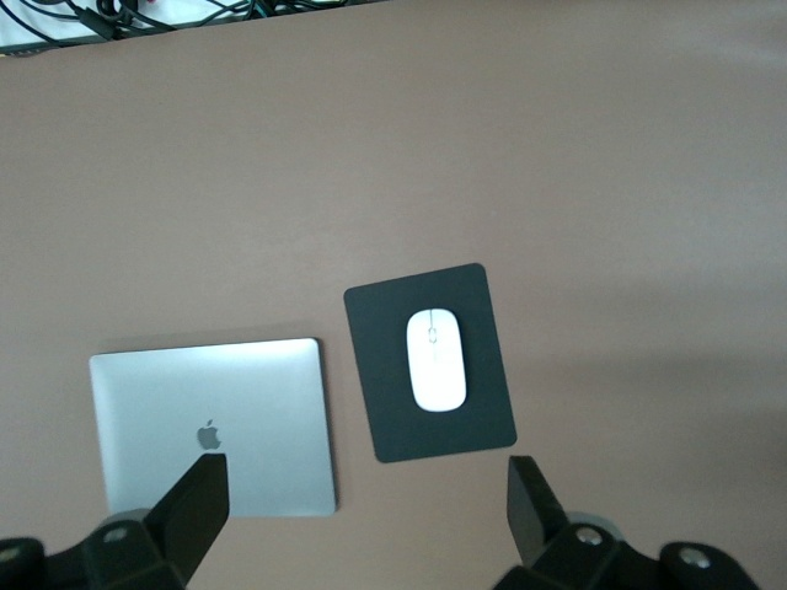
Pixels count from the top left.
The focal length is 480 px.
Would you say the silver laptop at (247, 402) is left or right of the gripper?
Hmm, left.
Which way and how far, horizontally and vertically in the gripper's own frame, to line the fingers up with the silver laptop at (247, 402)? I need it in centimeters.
Shift 16.9 centimeters to the left and 9.5 centimeters down.
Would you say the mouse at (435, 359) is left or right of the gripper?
Hmm, right.
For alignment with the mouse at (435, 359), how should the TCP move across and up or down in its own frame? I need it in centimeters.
Aligning the claw with the mouse at (435, 359) in the tool frame takes 5.1 centimeters to the right and 3.3 centimeters down.
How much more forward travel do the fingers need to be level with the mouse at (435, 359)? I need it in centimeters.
35.3 centimeters in the pointing direction.
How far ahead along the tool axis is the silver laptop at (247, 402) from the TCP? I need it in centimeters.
Around 39.7 centimeters to go.
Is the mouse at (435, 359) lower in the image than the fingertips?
No.
